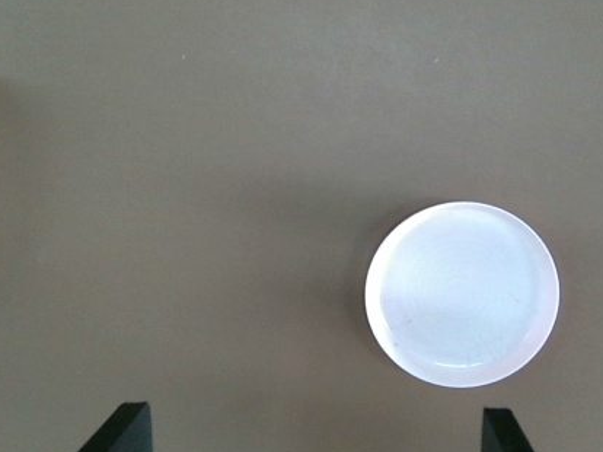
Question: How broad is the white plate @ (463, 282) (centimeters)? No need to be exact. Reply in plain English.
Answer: The white plate @ (463, 282) measures 19cm across.

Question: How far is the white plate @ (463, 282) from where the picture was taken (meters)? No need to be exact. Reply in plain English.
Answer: Relative to the camera, the white plate @ (463, 282) sits at a depth of 0.55m.

